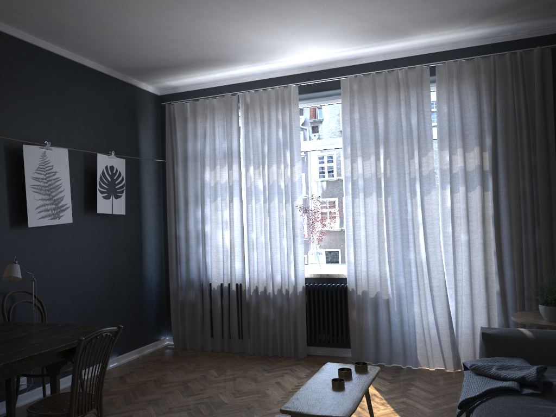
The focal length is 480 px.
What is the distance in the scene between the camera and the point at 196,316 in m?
5.30

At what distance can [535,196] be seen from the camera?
4.13 meters

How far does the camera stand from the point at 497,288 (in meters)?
4.22

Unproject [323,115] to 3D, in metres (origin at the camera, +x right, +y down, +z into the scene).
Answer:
(0.50, -1.08, 5.21)

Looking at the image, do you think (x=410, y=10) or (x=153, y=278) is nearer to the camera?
(x=410, y=10)

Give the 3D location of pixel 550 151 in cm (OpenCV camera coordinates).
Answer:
(231, -55, 408)

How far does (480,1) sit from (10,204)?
398 centimetres

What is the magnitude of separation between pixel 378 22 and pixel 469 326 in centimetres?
275

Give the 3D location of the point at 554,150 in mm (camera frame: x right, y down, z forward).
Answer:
(2348, -561, 4086)

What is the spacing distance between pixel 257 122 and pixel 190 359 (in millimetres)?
2559

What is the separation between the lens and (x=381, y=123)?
4600 mm

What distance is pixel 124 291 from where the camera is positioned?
501 centimetres

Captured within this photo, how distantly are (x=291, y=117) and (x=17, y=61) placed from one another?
2469 millimetres

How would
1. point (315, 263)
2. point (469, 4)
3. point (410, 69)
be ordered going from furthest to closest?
point (315, 263), point (410, 69), point (469, 4)

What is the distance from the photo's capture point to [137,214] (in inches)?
207

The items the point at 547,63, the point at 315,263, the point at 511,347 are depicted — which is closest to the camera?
the point at 511,347

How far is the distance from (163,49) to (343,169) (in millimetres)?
2033

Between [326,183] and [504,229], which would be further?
[326,183]

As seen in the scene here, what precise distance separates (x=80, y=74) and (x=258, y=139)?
183cm

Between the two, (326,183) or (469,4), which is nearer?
(469,4)

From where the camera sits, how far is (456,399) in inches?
141

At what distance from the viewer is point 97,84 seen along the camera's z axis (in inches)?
188

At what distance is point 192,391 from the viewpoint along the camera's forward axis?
3.98m
